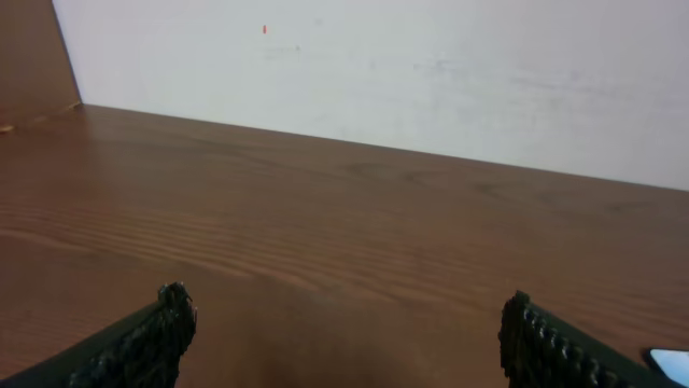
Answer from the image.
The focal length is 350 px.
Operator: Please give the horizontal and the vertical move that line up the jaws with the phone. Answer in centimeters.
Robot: Right 27.0 centimetres, then down 18.1 centimetres.
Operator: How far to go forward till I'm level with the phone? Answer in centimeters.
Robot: 13.1 centimetres.
